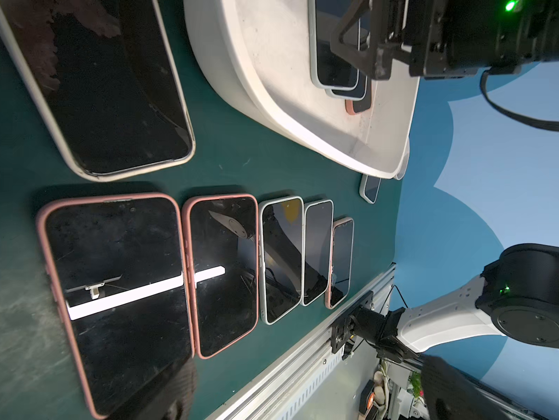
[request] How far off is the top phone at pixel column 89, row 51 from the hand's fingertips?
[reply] 18.9 cm
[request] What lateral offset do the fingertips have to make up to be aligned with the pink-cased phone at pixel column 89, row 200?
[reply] left: 13.1 cm
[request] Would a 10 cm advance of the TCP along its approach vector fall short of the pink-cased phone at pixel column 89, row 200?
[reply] no
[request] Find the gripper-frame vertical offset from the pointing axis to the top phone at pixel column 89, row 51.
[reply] up: 11.1 cm
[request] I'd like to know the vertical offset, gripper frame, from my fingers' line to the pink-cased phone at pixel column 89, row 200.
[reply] up: 3.9 cm
